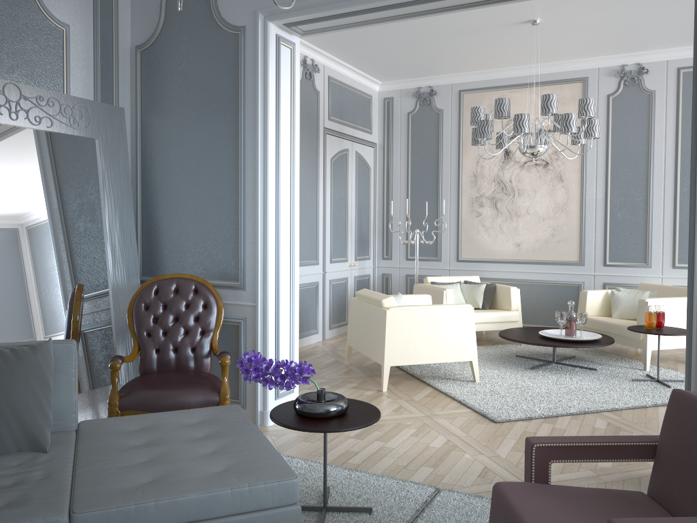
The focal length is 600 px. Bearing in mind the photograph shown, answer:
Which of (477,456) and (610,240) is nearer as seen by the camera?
(477,456)

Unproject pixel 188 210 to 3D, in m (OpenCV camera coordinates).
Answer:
(-0.93, -0.23, 3.51)

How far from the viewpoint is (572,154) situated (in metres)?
5.97

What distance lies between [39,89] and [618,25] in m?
4.29

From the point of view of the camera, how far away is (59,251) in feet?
10.2

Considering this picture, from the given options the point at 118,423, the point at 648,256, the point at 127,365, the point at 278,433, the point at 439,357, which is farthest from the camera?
the point at 648,256

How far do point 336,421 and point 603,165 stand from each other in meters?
4.69

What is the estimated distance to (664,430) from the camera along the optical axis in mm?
1715

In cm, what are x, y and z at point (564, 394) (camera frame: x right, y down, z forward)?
(141, 94, 394)

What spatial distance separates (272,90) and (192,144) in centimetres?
59

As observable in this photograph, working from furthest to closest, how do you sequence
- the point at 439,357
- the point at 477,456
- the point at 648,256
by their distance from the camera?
the point at 648,256
the point at 439,357
the point at 477,456

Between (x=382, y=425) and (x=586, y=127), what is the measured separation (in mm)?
2799

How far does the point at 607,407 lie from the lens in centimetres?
366

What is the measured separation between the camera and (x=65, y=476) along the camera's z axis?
171 centimetres

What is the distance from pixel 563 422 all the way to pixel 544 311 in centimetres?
286

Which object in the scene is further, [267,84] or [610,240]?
[610,240]

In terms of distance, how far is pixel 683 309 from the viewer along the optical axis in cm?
475

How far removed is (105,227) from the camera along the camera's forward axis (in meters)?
3.39

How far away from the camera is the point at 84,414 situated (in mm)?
3146

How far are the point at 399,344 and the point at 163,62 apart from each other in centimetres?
231

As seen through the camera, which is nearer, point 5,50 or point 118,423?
point 118,423

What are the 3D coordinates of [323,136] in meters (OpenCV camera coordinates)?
(-0.24, -1.11, 5.84)

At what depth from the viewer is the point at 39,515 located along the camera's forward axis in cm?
147
